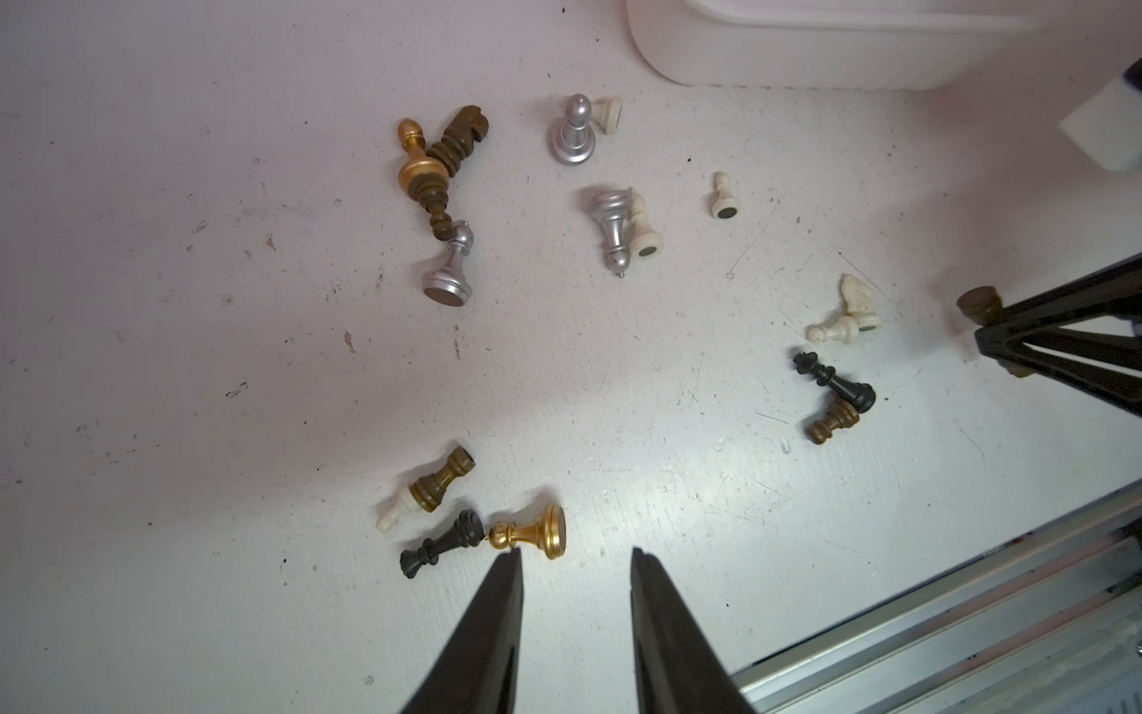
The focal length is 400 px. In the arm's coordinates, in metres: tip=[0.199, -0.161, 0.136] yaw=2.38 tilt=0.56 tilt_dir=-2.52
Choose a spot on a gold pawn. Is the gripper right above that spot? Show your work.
Gold pawn: pixel (536, 534)
Spot straight below the gripper: (546, 467)
Offset right in the image ≈ -0.006 m
Offset up in the image ≈ -0.028 m
Image right, in the arm's axes = (cos(yaw), sin(yaw)) = (cos(2.38), sin(2.38)) = (-0.724, 0.690)
Image up, in the arm's axes = (-sin(yaw), cos(yaw)) = (-0.690, -0.724)
Move = offset right · image right + offset up · image up = -0.006 · (-0.724, 0.690) + (-0.028) · (-0.690, -0.724) = (0.024, 0.016) m
Target = tip + move = (0.199, -0.161) + (0.024, 0.016) = (0.223, -0.145) m
Distance to move = √(0.024² + 0.016²) = 0.029 m
Lined up (within 0.02 m)? 0.029 ≥ 0.02, so no
